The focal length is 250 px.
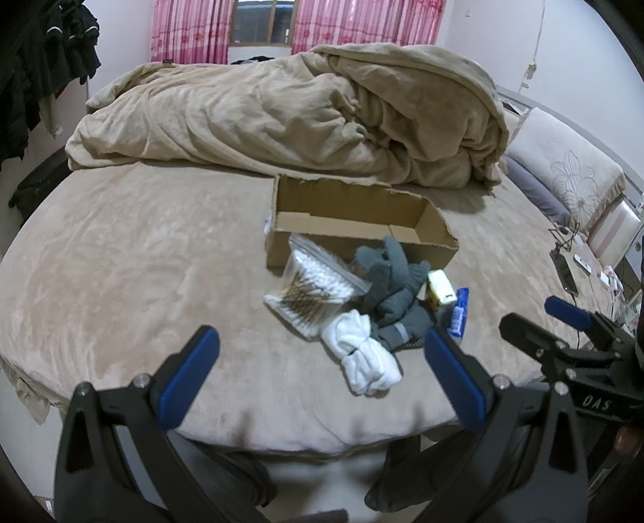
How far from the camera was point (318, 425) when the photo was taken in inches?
7.95

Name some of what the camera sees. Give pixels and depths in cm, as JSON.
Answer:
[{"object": "crumpled beige duvet", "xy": [302, 117], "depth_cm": 39.9}, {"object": "blue tissue pack", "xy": [461, 312], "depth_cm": 24.7}, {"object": "small green-white tissue pack", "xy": [441, 292], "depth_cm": 25.4}]

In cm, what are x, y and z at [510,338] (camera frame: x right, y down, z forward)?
(12.0, 4.9, 11.7)

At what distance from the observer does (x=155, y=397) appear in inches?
2.25

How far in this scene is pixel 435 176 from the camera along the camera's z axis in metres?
0.553

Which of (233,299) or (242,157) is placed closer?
(233,299)

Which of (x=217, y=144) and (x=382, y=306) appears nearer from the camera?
(x=382, y=306)

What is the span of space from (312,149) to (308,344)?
14.34 inches

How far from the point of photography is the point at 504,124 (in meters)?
0.372

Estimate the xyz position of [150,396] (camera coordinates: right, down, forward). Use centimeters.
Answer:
(-5.5, 4.4, 5.7)

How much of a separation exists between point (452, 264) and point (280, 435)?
0.364m

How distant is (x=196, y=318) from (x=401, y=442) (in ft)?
2.078

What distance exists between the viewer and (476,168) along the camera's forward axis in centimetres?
65.2

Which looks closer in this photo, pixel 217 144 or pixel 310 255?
pixel 310 255

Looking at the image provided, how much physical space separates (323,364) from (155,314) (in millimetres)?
196

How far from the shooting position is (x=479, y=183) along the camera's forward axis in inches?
28.98

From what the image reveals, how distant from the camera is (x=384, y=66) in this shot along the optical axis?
0.351 m

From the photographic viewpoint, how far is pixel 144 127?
0.396 meters
